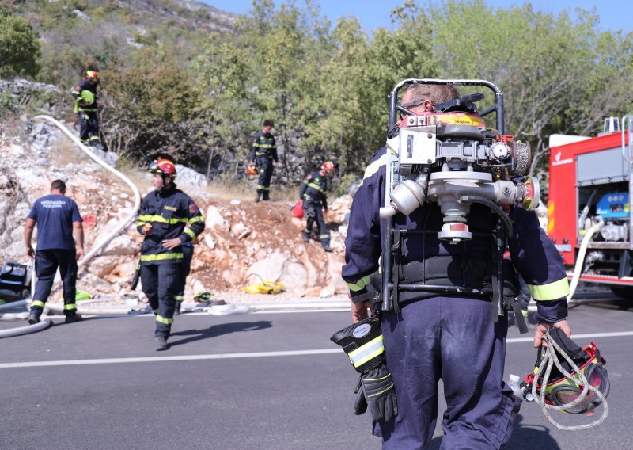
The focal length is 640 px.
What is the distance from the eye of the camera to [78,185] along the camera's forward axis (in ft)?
42.0

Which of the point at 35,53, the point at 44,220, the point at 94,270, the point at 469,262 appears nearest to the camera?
the point at 469,262

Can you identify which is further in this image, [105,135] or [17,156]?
[105,135]

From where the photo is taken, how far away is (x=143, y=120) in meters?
16.4

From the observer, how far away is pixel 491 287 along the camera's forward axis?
8.59 feet

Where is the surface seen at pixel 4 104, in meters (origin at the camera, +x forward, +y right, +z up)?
(15.00, -7.35, 2.82)

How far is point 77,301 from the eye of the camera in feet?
32.0

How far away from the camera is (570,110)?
18.5 metres

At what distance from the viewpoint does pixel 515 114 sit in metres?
17.9

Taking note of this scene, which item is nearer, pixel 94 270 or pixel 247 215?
pixel 94 270

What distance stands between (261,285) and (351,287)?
8.42m

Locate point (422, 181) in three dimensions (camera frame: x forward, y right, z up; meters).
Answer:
(2.49, 0.42, 0.17)

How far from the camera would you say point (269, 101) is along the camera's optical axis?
1736cm

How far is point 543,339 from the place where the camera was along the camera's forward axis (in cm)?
282

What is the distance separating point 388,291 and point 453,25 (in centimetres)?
1748

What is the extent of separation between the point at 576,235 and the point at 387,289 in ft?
28.4

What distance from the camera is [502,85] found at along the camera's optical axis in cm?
1758

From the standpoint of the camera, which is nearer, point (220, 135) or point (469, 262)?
point (469, 262)

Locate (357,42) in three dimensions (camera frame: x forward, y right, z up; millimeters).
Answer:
(17219, 1101, 4929)

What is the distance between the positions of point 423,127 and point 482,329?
33.1 inches

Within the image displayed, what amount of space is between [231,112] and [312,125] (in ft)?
7.42

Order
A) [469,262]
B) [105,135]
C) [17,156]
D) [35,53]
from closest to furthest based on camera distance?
[469,262], [17,156], [105,135], [35,53]

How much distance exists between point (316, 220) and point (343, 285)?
5.98 ft
